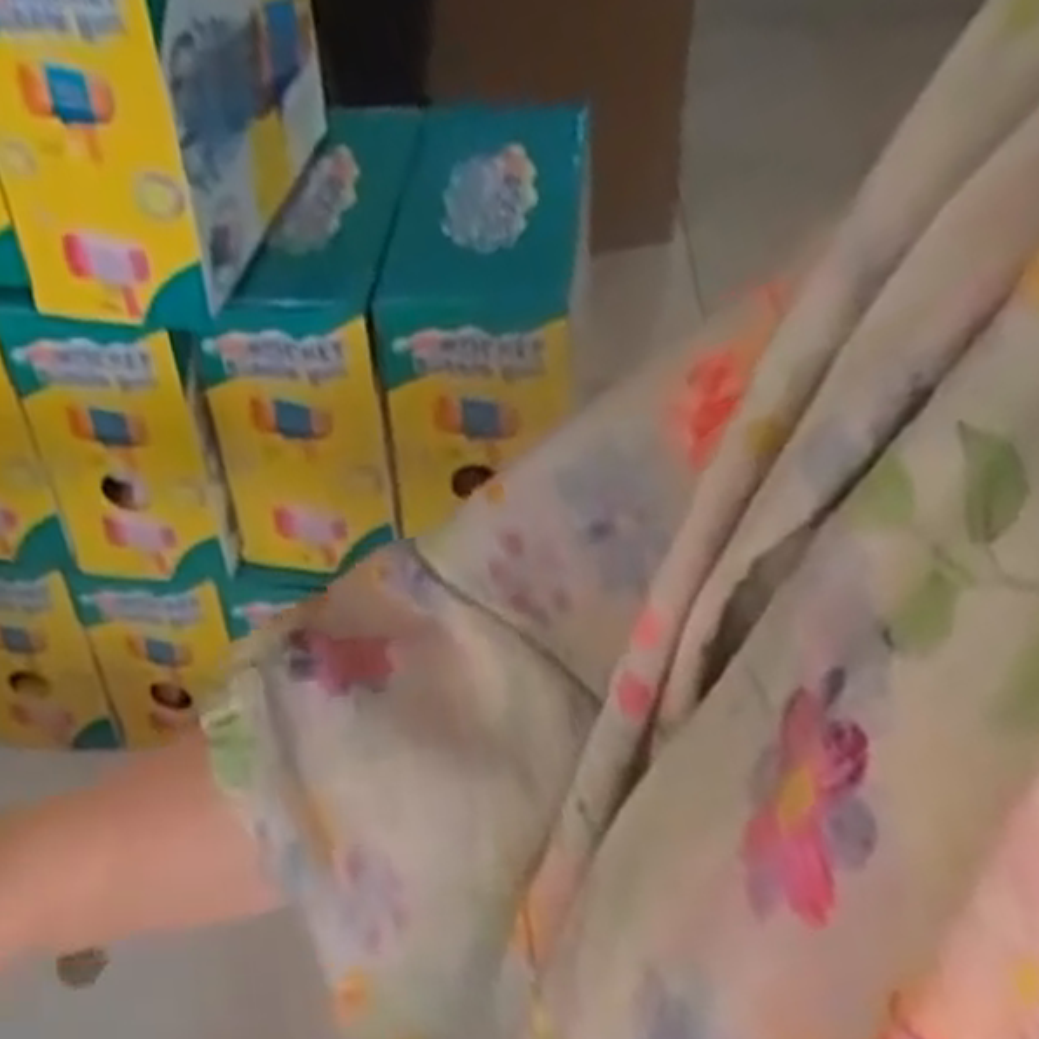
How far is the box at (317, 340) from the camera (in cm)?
67.8
